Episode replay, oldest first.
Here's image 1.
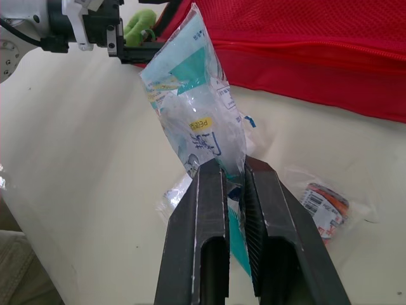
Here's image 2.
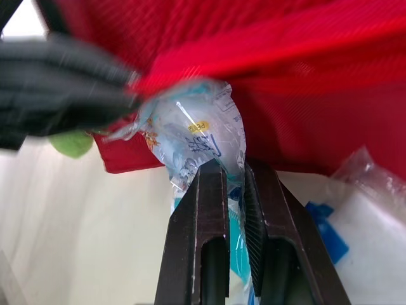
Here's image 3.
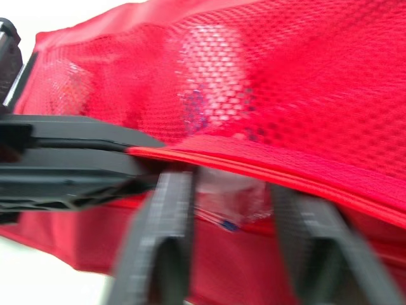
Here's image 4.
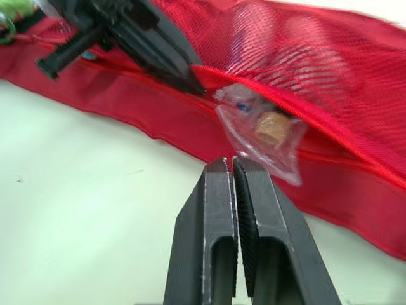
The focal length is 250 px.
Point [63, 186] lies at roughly 0.162m from the camera.
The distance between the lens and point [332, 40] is 0.178m.
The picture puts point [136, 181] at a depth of 0.162m.
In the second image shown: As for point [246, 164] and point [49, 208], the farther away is point [49, 208].
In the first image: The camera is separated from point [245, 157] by 0.094m.
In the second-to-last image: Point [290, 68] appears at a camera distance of 0.113m.
